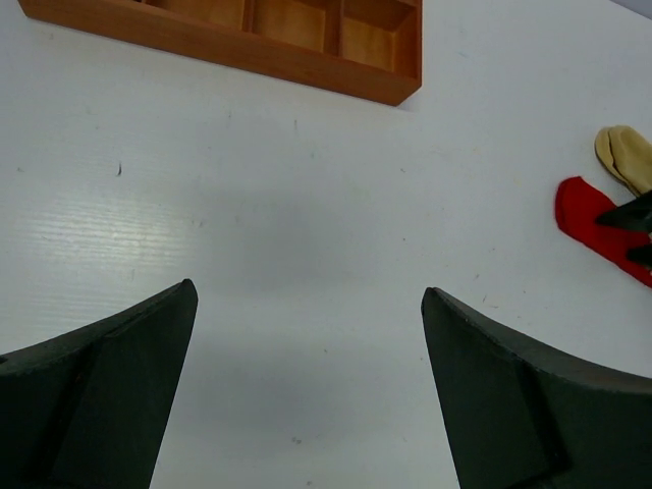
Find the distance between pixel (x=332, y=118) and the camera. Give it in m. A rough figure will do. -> 0.41
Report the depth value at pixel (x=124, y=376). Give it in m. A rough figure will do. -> 0.10
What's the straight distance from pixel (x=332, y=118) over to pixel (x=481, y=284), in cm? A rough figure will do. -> 25
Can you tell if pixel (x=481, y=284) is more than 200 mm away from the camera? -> Yes
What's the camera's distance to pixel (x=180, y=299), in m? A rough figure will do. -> 0.13
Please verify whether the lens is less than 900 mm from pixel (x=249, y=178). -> Yes
